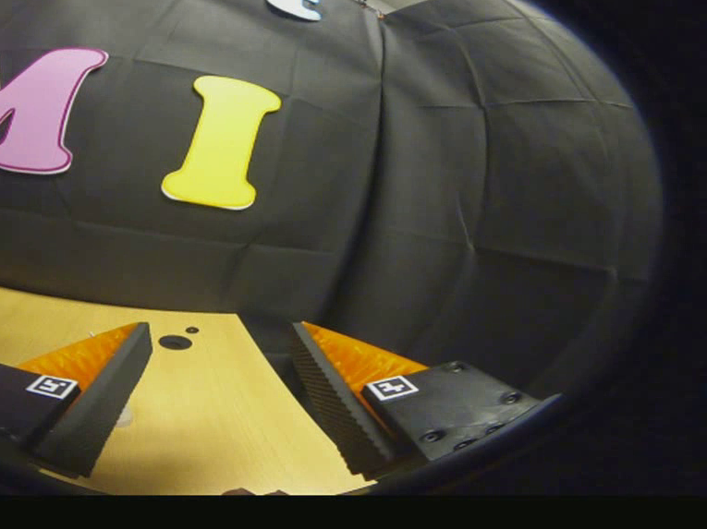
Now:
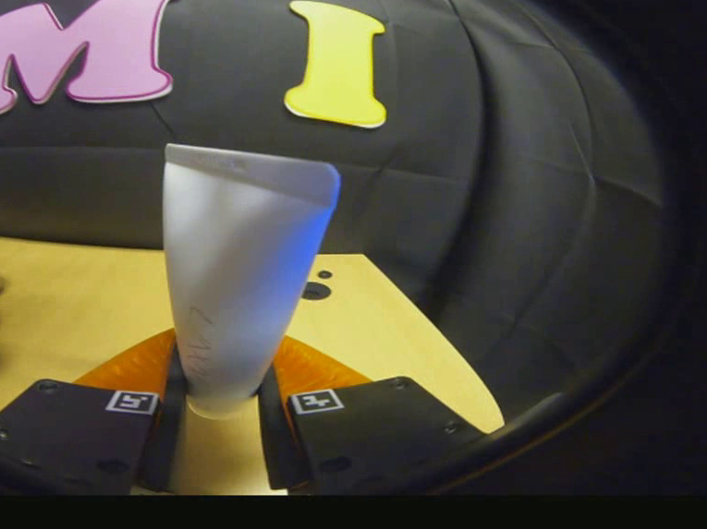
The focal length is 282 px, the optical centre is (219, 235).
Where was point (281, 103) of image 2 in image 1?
[159, 186]
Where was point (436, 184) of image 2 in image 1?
[314, 254]
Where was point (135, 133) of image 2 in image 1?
[37, 201]
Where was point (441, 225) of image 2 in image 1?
[321, 291]
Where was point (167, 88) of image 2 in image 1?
[66, 165]
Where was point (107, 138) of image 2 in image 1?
[17, 201]
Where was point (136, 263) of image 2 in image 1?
[32, 306]
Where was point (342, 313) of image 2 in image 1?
[198, 363]
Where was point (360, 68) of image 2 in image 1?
[240, 151]
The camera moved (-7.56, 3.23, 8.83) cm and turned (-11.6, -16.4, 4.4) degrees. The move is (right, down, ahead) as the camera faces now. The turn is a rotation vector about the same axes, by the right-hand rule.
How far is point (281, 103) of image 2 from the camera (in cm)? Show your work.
Same point in image 1: (159, 186)
Lens distortion: too large to triangulate
Depth by eye ≈ 35.3 cm
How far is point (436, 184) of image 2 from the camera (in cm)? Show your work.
Same point in image 1: (314, 254)
Lens distortion: too large to triangulate
Depth by eye ≈ 42.9 cm
